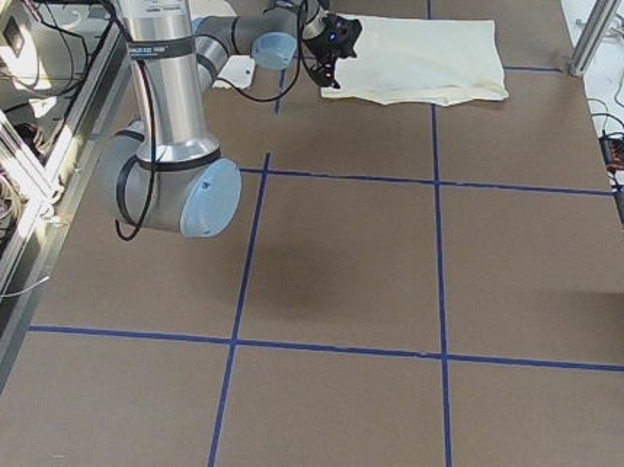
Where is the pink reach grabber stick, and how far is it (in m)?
(618, 31), 1.680 m
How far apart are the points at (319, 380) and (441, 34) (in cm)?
100.9
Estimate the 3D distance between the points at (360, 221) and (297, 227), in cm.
13.7
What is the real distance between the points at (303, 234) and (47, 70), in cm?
191.4
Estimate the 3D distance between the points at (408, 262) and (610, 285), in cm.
40.9
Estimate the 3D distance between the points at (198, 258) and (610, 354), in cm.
82.6
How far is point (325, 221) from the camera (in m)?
1.176
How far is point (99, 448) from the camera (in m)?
0.914
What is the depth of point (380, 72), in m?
1.446
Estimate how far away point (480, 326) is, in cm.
104.1
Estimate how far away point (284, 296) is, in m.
1.074
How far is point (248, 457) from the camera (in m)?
0.909
